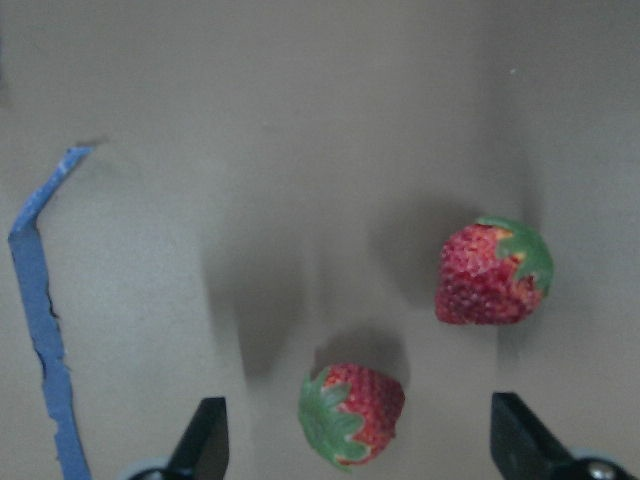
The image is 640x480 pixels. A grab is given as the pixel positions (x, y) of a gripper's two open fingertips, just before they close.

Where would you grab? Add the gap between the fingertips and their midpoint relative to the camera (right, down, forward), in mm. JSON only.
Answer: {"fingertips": [[359, 335], [592, 185]], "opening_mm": 86, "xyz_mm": [48, 7, 147]}

